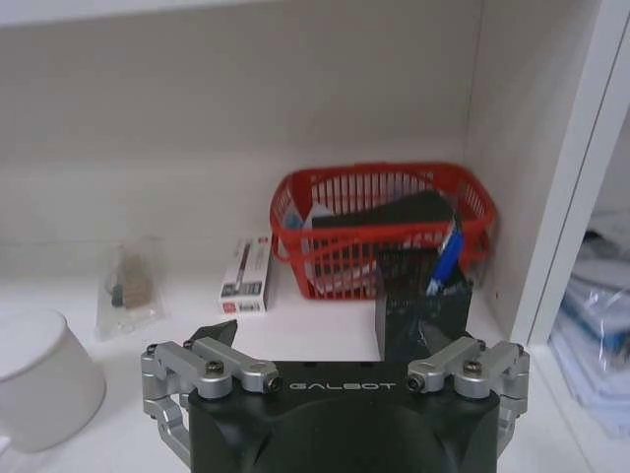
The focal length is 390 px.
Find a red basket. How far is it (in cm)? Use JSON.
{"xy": [384, 232], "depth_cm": 39.5}
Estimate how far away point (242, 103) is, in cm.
52.6
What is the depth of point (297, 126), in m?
0.538
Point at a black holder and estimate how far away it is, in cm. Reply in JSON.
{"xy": [423, 315], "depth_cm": 33.5}
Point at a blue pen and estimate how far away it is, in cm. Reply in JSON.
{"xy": [445, 260], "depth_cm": 35.8}
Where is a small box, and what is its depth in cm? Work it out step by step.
Location: (247, 277)
Edge pixels: (226, 273), (267, 277)
Apparent size = sqrt((267 - 226)^2 + (277 - 273)^2) = 41 px
Actual size ≈ 5.7 cm
Distance = focal length * actual size / apparent size = 390 * 5.7 / 41 = 54.2 cm
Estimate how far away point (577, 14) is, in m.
0.265
